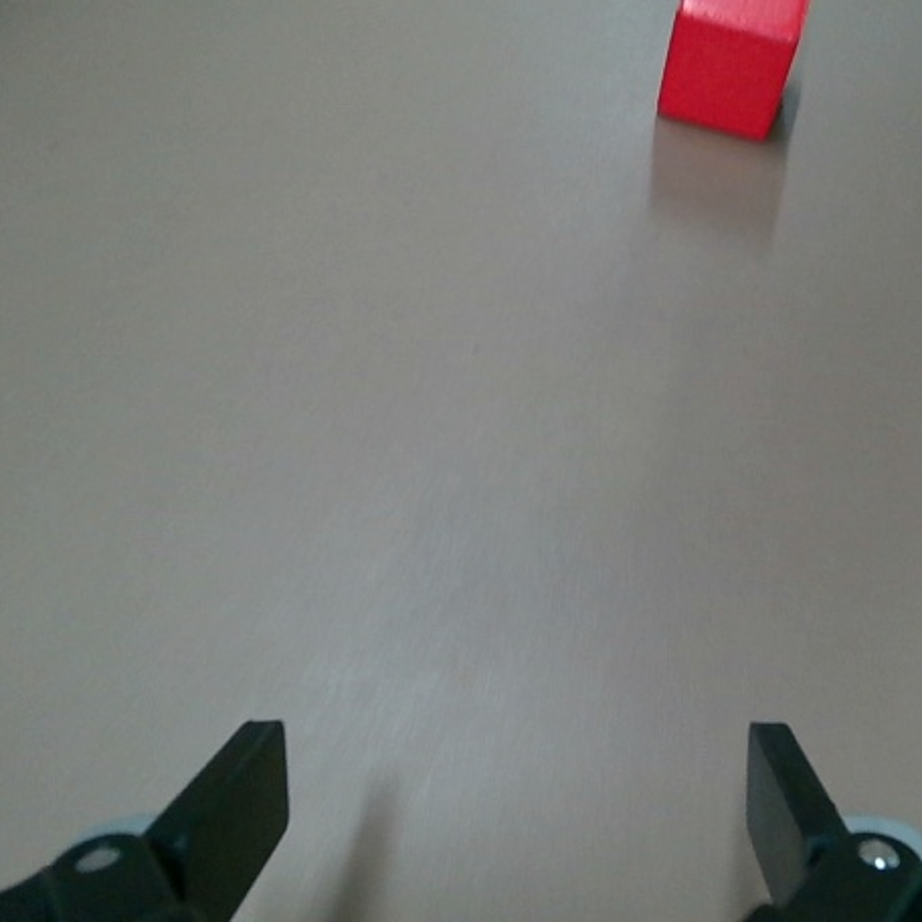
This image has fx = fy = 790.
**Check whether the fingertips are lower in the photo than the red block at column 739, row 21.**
Yes.

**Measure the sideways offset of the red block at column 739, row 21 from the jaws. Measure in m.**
Estimate: 0.07 meters to the right.

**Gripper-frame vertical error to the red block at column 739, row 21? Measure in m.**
Move the gripper 0.21 meters up.

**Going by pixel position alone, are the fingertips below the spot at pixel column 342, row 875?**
No.

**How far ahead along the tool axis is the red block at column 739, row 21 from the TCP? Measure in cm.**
Estimated 15 centimeters.

